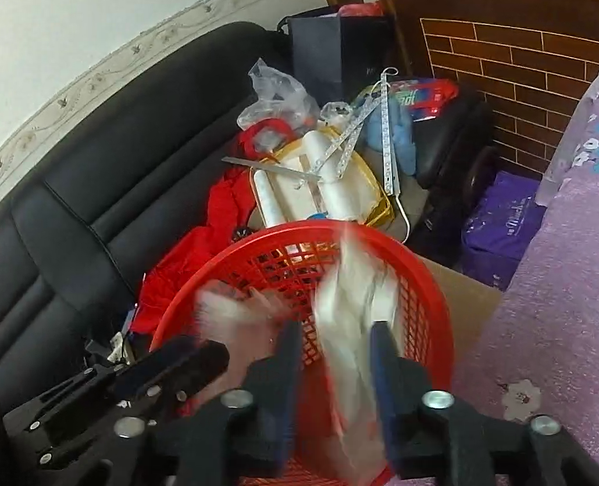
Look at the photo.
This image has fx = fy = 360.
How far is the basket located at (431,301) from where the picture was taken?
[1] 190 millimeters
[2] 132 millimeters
1
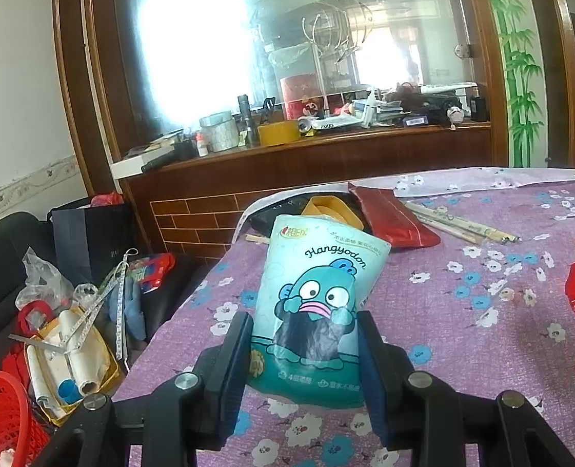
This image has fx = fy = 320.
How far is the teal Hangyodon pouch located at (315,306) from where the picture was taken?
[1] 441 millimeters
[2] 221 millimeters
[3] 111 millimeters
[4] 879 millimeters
3
